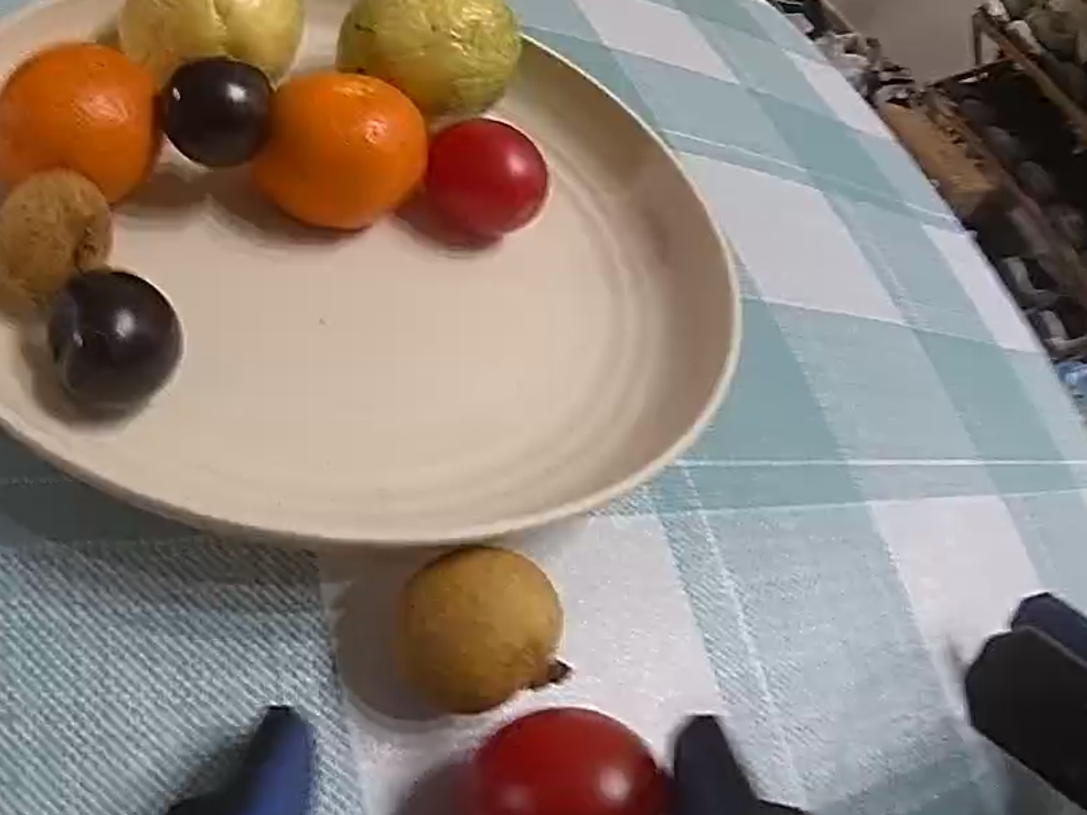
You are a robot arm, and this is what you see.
Scanning upward from the bottom edge of the image, which of the loose brown fruit at pixel (479, 627) or the loose red tomato at pixel (567, 799) do you hit last? The loose brown fruit.
Answer false or true: the small brown fruit at pixel (50, 238) is to the left of the loose brown fruit at pixel (479, 627). True.
If I flick the small brown fruit at pixel (50, 238) sideways toward whichever left-or-right border of the image is farthest, does it go right or left? Right.
If you swept your eyes up from the bottom edge of the picture, which of the small brown fruit at pixel (50, 238) or the loose red tomato at pixel (567, 799) would you come to first? The loose red tomato.
